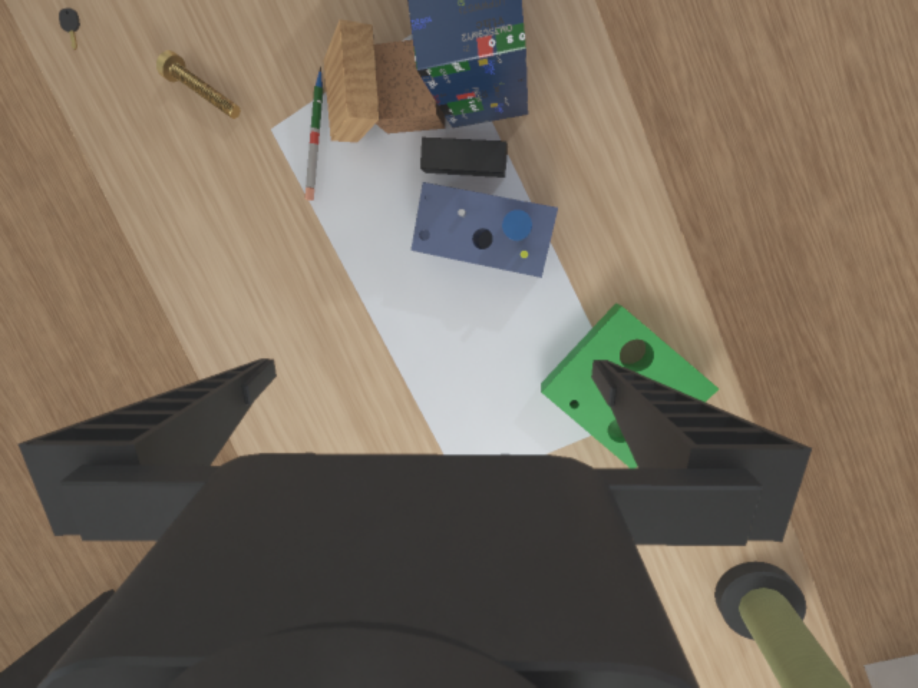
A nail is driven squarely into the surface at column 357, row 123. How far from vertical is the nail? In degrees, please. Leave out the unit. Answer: 89
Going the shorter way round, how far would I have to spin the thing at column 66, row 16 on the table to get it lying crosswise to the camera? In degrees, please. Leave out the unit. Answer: 86
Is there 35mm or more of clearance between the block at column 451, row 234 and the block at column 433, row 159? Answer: no
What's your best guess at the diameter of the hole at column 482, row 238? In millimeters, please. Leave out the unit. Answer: 21
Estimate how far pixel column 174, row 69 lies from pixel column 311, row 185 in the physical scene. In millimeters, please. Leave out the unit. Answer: 196
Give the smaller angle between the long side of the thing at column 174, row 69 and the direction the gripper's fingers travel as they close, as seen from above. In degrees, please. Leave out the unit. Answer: 35
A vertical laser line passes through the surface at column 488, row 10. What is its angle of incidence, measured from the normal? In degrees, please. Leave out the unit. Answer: 0
